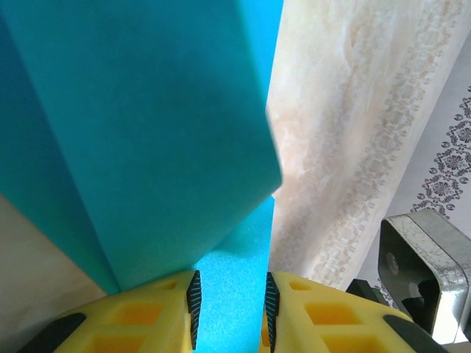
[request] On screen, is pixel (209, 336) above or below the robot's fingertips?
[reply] below
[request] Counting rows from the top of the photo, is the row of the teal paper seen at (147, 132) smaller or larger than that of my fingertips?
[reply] smaller
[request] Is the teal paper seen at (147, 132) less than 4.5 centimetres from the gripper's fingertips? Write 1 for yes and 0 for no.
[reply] 0
